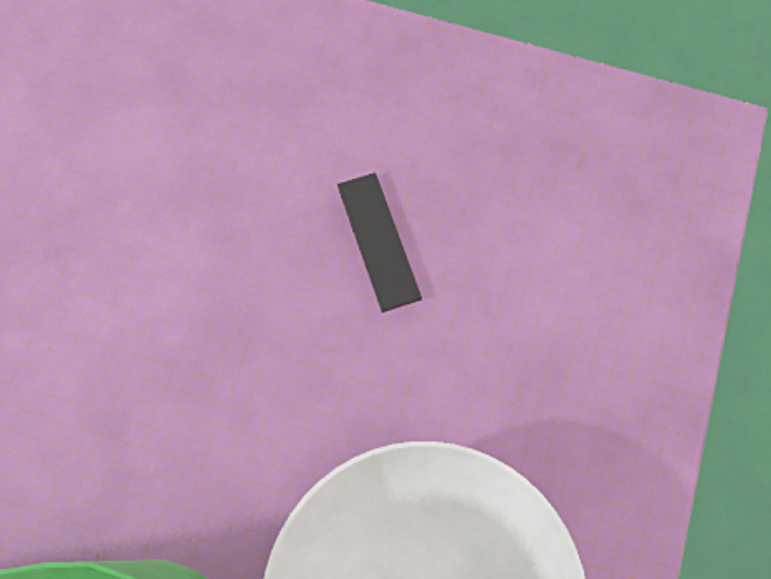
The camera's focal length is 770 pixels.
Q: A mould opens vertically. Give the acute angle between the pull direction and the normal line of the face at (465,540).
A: ~29 deg.
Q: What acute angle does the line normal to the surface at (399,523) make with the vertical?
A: ~29 deg.
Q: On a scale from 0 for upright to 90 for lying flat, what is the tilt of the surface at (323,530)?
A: ~48 deg.
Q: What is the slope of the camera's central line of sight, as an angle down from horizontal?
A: ~71 deg.
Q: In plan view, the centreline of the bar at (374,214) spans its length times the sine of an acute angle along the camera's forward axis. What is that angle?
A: ~71 deg.
